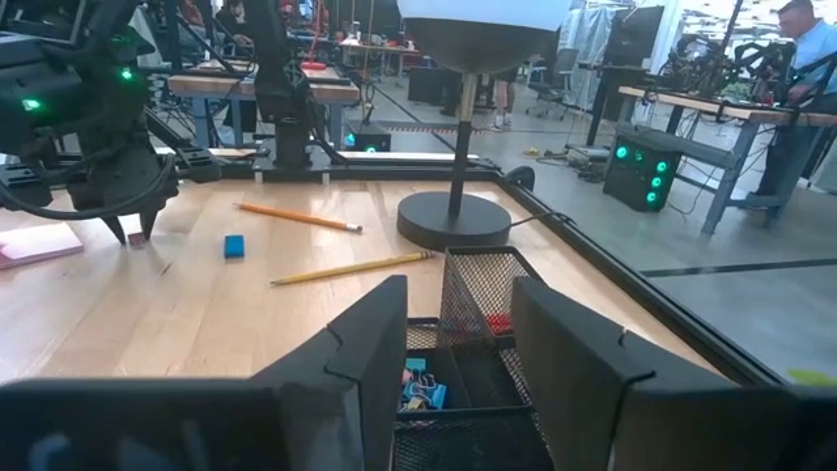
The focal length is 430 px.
The small blue eraser @ (233, 241) is to the right of the end effector, true? No.
How much do the fingers need to go left or right to get in line with the yellow pencil @ (423, 255) (cm)? left 0.3
